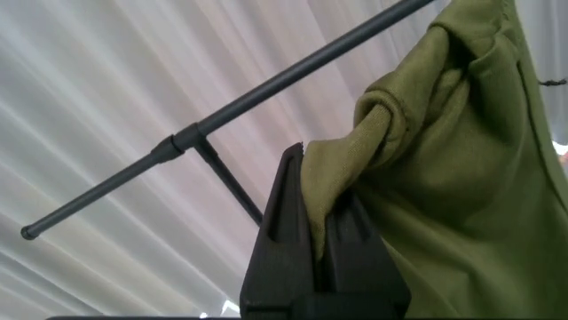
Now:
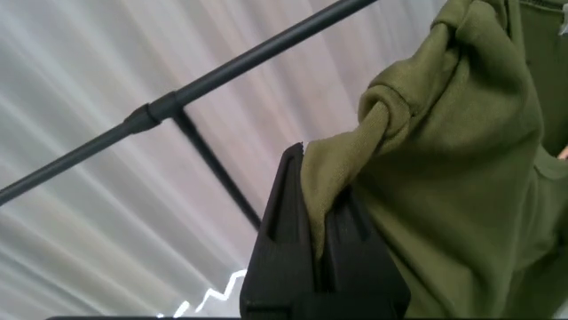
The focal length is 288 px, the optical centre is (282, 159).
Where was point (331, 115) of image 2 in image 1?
[341, 127]
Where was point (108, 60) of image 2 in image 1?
[127, 86]
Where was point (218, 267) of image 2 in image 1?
[235, 280]
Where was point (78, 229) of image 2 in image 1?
[100, 248]
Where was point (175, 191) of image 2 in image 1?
[192, 208]
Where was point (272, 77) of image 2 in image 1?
[282, 95]
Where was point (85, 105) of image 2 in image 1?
[106, 129]
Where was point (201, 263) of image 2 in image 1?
[218, 277]
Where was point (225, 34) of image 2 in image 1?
[236, 56]
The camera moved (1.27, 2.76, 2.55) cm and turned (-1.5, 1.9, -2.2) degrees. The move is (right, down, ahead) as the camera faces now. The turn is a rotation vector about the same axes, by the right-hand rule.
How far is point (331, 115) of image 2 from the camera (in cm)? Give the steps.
In image 1: (341, 127)
Lens distortion: small
With the camera's turn undone = (341, 127) rotated by (1.5, -1.9, 2.2) degrees = (333, 122)
Shift in y = 122 - 115 = 7 px, too small to triangulate
Estimated depth ≈ 116.3 cm
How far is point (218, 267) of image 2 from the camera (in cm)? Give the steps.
In image 1: (235, 280)
Lens distortion: small
With the camera's turn undone = (235, 280) rotated by (1.5, -1.9, 2.2) degrees = (221, 270)
Shift in x = 221 - 218 = 3 px, too small to triangulate
Estimated depth ≈ 149.8 cm
